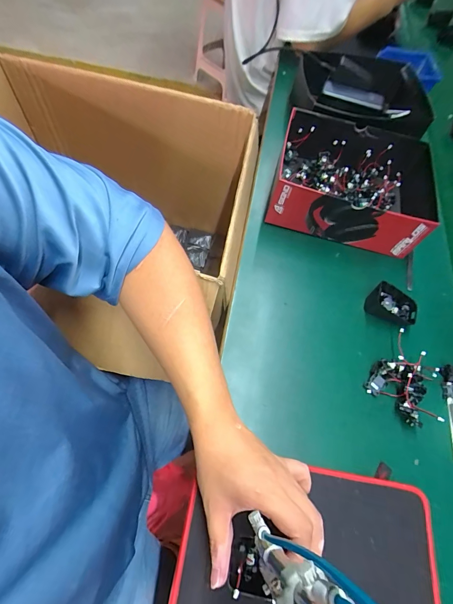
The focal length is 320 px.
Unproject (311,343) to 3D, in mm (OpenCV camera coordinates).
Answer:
(119, 58, 447)

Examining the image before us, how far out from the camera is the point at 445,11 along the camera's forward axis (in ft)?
2.895

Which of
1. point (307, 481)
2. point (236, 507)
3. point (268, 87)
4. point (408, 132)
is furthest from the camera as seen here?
point (268, 87)

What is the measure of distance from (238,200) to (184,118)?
23.7cm

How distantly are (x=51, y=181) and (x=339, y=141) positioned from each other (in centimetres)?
47.2

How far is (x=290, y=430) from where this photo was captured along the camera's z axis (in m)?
0.391

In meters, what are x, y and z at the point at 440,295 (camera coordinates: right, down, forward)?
(0.327, -0.009, 0.489)

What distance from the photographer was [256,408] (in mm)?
399

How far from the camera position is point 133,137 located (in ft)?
2.117

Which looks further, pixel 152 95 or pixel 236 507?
pixel 152 95

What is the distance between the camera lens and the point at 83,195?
0.282m

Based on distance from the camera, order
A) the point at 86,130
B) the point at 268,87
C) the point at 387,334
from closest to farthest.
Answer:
the point at 387,334 → the point at 86,130 → the point at 268,87

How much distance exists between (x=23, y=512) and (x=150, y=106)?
626 millimetres

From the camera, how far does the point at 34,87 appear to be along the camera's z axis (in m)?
0.592

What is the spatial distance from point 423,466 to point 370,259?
0.981 feet

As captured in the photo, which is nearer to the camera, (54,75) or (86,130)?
(54,75)

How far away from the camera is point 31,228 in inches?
9.90

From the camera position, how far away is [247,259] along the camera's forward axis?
20.05 inches

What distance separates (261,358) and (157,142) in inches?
19.48

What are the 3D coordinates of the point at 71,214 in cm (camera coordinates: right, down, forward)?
(-13.2, -7.5, 27.2)

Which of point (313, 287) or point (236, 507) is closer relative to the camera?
point (236, 507)

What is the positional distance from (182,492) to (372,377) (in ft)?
2.415

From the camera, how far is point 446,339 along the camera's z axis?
448 mm
